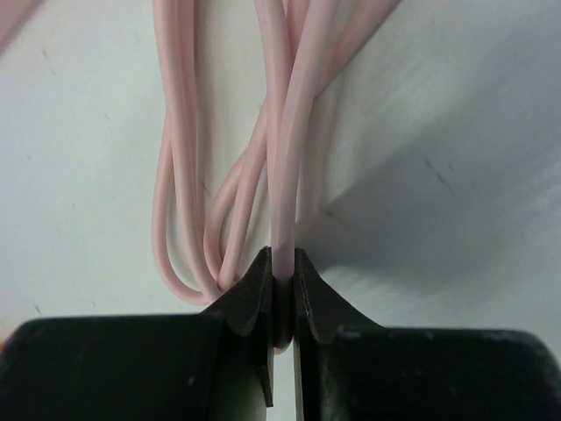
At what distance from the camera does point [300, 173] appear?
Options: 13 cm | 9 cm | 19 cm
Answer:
13 cm
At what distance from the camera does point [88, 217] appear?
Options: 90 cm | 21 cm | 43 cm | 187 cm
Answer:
21 cm
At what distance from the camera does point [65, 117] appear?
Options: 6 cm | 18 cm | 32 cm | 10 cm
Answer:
18 cm
